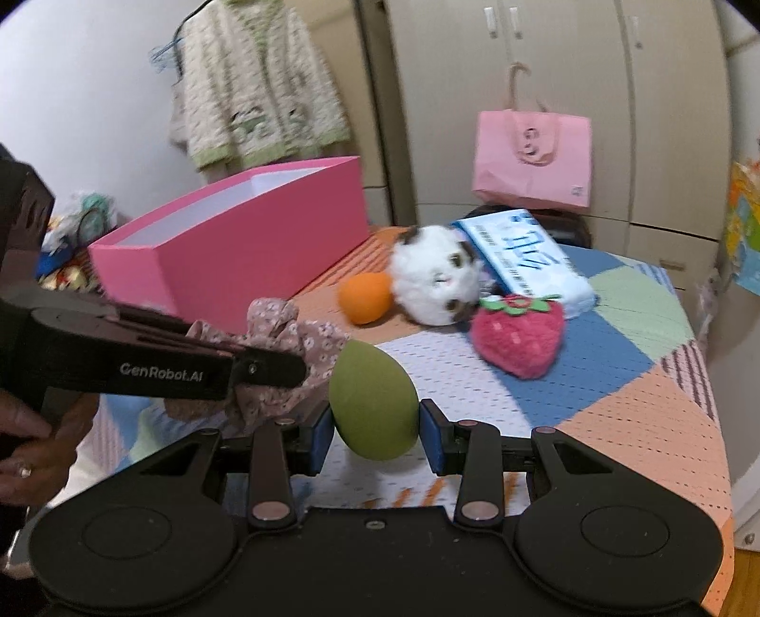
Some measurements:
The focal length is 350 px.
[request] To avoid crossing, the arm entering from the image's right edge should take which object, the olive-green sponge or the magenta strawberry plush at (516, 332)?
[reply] the magenta strawberry plush
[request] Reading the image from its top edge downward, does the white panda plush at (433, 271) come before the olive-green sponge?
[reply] yes
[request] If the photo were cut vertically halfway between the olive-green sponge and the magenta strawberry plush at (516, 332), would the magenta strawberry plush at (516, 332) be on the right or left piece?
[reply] right
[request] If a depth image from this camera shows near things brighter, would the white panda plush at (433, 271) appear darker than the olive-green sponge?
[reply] yes
